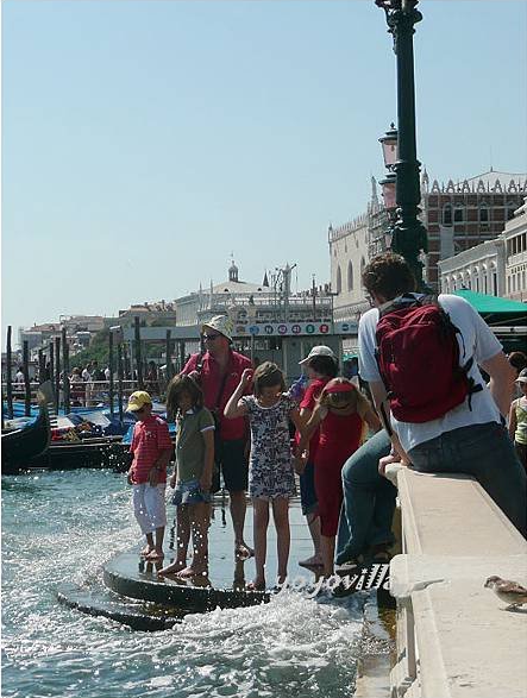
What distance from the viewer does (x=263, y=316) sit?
246ft

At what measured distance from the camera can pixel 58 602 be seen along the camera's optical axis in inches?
344

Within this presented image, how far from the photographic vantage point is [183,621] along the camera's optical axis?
7.32 metres

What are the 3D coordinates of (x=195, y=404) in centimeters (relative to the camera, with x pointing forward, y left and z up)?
(787, 41, -34)

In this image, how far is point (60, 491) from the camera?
22908 millimetres

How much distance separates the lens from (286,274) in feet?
213

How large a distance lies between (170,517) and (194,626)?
16.3 feet

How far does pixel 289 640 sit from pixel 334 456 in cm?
107

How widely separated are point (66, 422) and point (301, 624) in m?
28.0

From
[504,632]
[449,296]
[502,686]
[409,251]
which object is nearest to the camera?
[502,686]

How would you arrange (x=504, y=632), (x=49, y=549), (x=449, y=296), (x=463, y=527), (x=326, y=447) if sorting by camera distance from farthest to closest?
(x=49, y=549) → (x=326, y=447) → (x=449, y=296) → (x=463, y=527) → (x=504, y=632)

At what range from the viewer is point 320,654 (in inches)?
250

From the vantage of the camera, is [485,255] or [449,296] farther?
[485,255]

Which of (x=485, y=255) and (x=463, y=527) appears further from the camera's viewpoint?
(x=485, y=255)

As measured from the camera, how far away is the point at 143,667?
21.8 ft

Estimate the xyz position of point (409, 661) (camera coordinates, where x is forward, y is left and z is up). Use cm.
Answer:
(352, -39, -84)

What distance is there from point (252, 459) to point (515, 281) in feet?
202

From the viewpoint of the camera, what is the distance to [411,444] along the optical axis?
4714 millimetres

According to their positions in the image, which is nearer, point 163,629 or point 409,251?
point 163,629

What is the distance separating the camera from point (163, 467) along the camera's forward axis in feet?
28.5

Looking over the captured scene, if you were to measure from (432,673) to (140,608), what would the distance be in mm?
5516

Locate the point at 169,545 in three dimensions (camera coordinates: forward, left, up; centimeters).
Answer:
(940, 67, -141)

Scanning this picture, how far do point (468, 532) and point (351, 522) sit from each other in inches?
93.5
